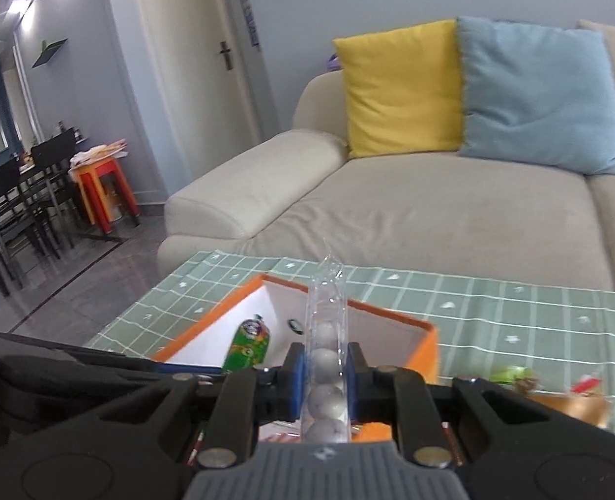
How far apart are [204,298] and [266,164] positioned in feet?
1.70

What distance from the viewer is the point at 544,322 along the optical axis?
0.38 meters

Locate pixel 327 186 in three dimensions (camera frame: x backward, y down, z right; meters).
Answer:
(-0.923, -0.160, 0.049)

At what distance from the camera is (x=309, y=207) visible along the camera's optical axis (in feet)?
2.72

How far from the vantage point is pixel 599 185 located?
62.4 cm

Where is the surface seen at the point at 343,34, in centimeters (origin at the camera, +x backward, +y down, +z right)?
(-125.8, -84.1, 13.2)

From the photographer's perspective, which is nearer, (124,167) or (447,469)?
(447,469)

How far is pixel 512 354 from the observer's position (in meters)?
0.36

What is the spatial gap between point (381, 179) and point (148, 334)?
62.0cm

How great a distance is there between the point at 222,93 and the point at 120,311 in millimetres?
1898

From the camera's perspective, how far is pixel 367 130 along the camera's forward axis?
1.06 m

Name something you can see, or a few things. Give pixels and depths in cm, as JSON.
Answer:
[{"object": "green checked cloth", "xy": [577, 327], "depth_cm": 35.8}]

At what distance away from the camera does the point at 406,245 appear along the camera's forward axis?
613mm

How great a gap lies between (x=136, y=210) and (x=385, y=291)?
2.35 meters

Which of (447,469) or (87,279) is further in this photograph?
(87,279)

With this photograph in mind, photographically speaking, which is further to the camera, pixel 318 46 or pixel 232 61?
pixel 232 61

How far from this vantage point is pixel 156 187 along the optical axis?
2342 millimetres

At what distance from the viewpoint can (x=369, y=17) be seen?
116.7 cm
